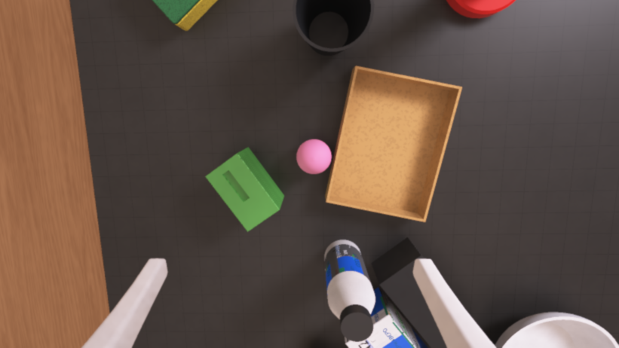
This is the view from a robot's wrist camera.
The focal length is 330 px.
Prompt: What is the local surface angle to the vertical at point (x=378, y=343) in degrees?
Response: 90 deg

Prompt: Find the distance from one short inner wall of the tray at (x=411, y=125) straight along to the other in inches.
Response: 6 inches

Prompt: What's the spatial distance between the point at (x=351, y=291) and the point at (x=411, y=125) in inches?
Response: 8 inches

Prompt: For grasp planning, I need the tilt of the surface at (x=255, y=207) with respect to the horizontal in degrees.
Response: 0 deg

